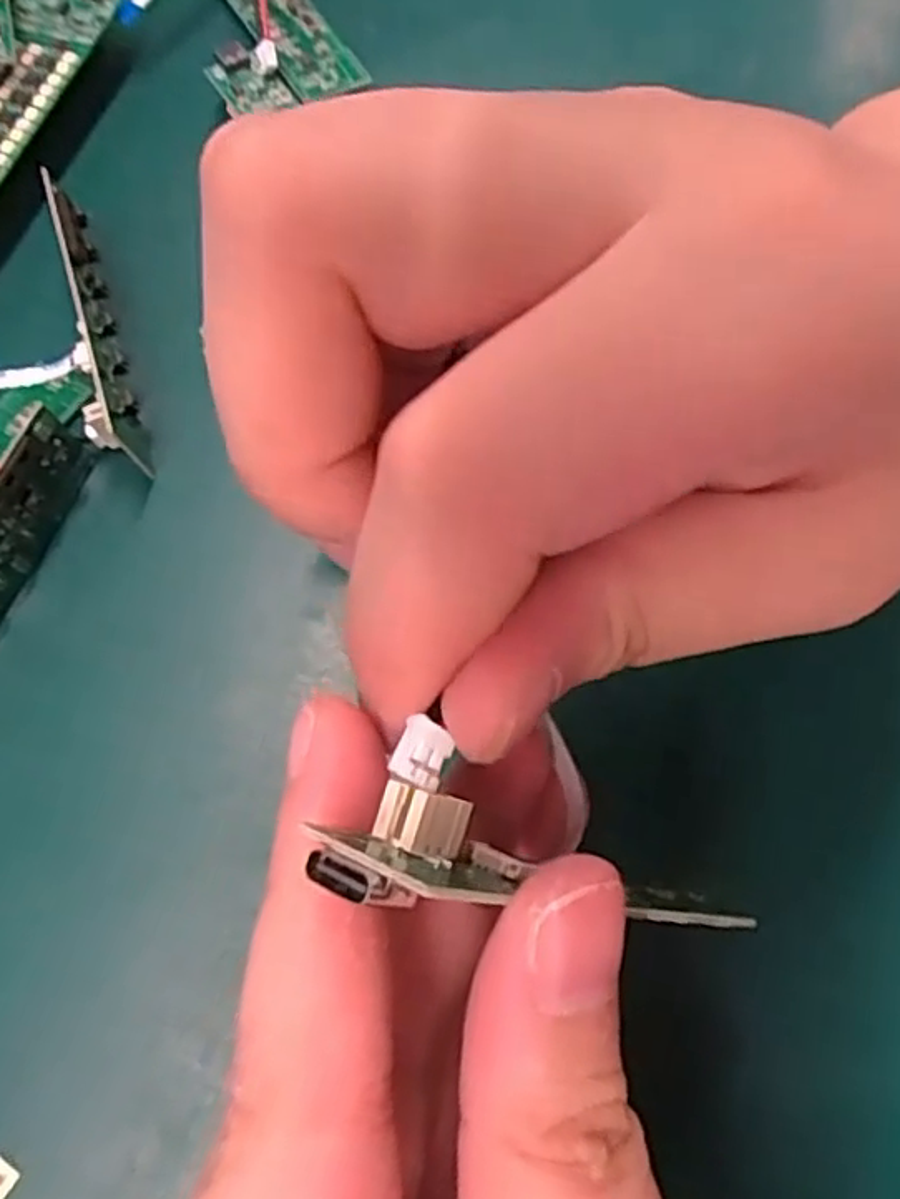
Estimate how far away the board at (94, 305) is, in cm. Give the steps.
Edges: (45, 167), (130, 460)
Actual span ≈ 7.5 cm
Apparent span = √((130 - 45)² + (460 - 167)²) = 305 px
Focal length ≈ 930 px
Distance from the camera = focal length × actual span / apparent span = 930 × 7.5 / 305 = 22.9 cm
